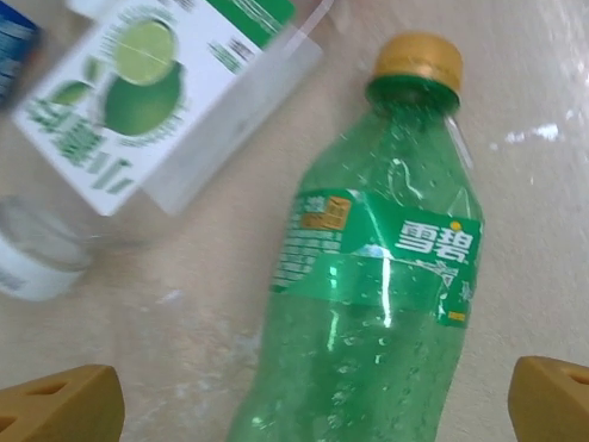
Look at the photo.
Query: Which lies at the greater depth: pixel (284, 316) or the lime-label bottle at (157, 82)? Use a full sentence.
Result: Depth comparison of pixel (284, 316) and the lime-label bottle at (157, 82): the farther is the lime-label bottle at (157, 82).
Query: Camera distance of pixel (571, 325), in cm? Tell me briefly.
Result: The camera sees pixel (571, 325) at a depth of 16.4 centimeters.
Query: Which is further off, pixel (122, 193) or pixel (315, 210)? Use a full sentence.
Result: Depth comparison of pixel (122, 193) and pixel (315, 210): the farther is pixel (122, 193).
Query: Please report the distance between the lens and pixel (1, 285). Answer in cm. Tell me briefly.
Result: The range from the camera to pixel (1, 285) is 16.4 centimeters.
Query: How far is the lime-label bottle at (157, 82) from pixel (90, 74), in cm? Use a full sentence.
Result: The distance separating the lime-label bottle at (157, 82) and pixel (90, 74) is roughly 2.5 centimeters.
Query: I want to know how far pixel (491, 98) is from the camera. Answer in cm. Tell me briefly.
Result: The scene depth at pixel (491, 98) is 17.3 centimeters.
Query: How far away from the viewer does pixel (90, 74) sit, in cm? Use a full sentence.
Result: From where the picture was taken, pixel (90, 74) is about 15.9 centimeters away.
